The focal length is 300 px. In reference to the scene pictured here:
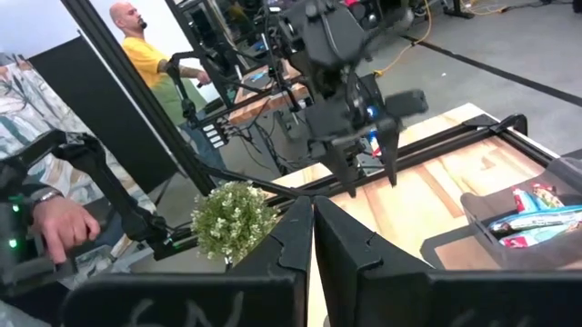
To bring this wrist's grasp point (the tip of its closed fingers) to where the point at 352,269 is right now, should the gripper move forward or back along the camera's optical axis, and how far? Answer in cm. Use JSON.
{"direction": "back", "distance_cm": 4.4}

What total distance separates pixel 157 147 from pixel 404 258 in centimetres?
358.6

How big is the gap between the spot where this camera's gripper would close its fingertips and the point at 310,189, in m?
0.735

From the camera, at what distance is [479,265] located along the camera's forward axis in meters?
0.493

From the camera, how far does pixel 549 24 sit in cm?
278.5

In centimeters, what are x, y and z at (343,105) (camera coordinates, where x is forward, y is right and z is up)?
(34.4, 6.4, 6.4)

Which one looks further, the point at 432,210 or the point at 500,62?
the point at 500,62

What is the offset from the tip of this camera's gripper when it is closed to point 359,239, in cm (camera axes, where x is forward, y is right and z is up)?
(-3.7, 0.7, -0.1)

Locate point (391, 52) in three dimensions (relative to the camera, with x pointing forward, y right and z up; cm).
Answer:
(401.1, 140.1, 147.7)

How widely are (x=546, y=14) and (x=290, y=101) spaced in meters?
3.118

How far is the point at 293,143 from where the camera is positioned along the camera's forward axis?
9.454ft

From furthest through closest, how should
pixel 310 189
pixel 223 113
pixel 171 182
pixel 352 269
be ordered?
pixel 171 182 > pixel 223 113 > pixel 310 189 > pixel 352 269

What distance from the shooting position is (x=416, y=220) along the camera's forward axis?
2.046 feet

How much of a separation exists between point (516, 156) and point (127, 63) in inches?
33.82

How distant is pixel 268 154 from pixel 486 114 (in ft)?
4.318

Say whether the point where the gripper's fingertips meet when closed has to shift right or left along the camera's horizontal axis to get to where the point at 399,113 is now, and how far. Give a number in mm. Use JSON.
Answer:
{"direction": "right", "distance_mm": 119}

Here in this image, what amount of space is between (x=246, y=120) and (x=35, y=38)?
234.1 centimetres

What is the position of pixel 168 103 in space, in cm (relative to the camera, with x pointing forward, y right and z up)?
(191.5, -77.7, 37.3)

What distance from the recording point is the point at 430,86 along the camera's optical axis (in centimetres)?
279.8

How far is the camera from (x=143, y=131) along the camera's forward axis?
3.186 meters

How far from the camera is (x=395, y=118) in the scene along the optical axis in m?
0.346

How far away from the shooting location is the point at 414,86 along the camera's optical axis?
2.942 metres

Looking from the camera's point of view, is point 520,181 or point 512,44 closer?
point 520,181

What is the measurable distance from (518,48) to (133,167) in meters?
3.993

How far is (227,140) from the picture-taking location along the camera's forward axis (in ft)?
6.454

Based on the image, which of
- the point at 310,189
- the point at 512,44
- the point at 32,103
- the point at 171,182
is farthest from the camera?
the point at 171,182

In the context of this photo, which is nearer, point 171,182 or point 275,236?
point 275,236
